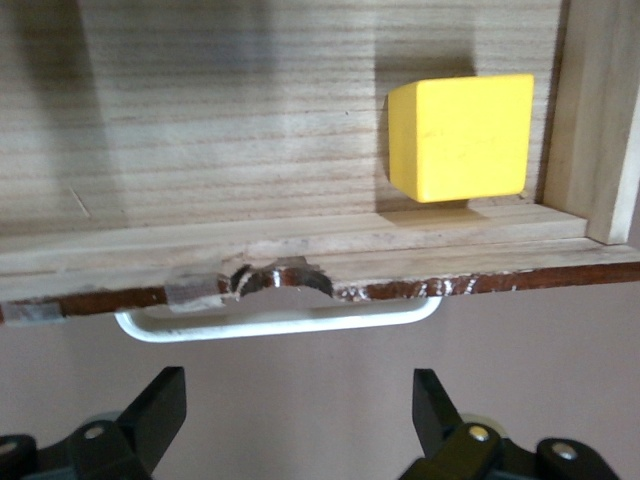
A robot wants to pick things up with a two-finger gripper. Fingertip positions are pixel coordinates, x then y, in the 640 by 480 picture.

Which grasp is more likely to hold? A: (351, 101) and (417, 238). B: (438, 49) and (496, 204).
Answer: B

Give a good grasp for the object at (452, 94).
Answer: [[451, 47], [451, 217]]

